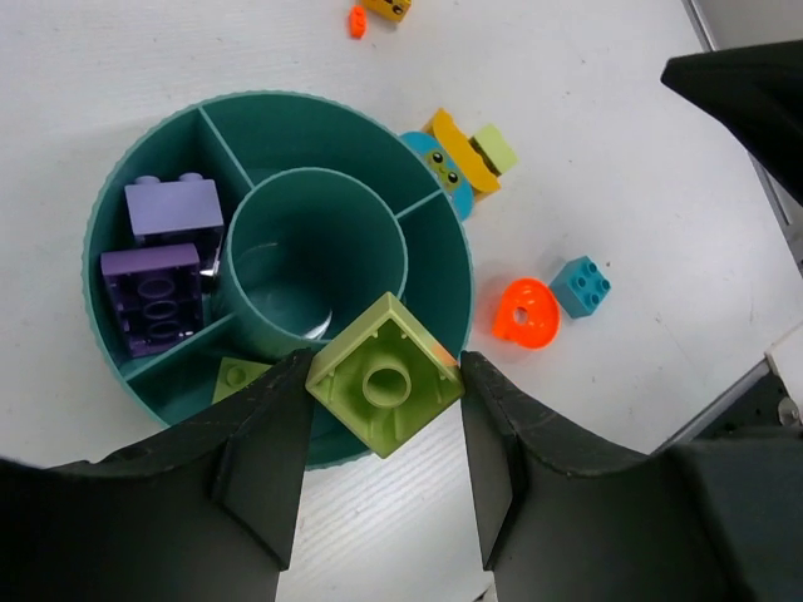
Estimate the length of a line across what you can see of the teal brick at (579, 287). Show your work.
True size ≈ 3.8 cm
Edges: (560, 268), (598, 306)
Size in pixels = √((598 − 560)² + (306 − 268)²) = 54 px
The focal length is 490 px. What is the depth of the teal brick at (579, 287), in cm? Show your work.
Distance from the camera = focal length × true size / size in pixels = 490 × 3.8 / 54 = 34.5 cm
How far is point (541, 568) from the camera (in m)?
0.068
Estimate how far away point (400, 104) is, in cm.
33.1
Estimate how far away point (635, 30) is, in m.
0.453
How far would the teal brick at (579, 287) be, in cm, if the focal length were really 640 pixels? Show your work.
Distance from the camera = focal length × true size / size in pixels = 640 × 3.8 / 54 = 45.0 cm
